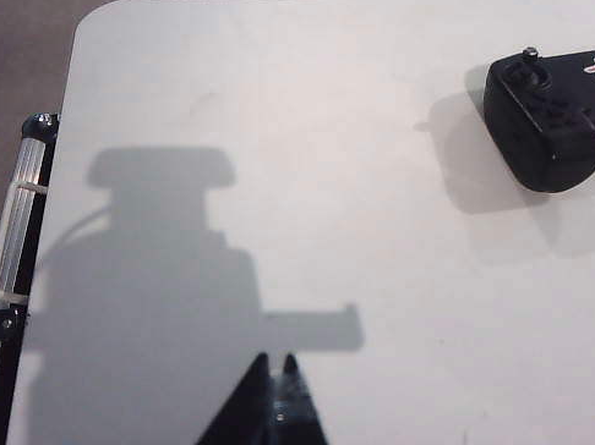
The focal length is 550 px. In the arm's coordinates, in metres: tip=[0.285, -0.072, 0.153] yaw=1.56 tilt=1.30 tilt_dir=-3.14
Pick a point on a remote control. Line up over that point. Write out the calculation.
Remote control: pixel (552, 109)
Going straight down, the gripper lands: below the image
Offset right in the image: about 0.142 m
Offset up in the image: about 0.230 m
Image right, in the arm's axes = (cos(yaw), sin(yaw)) = (cos(1.56), sin(1.56)) = (0.011, 1.000)
Image up, in the arm's axes = (-sin(yaw), cos(yaw)) = (-1.000, 0.011)
Move = offset right * image right + offset up * image up = 0.142 * (0.011, 1.000) + 0.230 * (-1.000, 0.011) = (-0.228, 0.145) m
New position = tip + move = (0.285, -0.072) + (-0.228, 0.145) = (0.057, 0.073) m
Distance to move = sqrt((-0.228)^2 + 0.145^2) = 0.270 m
Lined up before moving (within 0.02 m)? 0.270 >= 0.02, so no
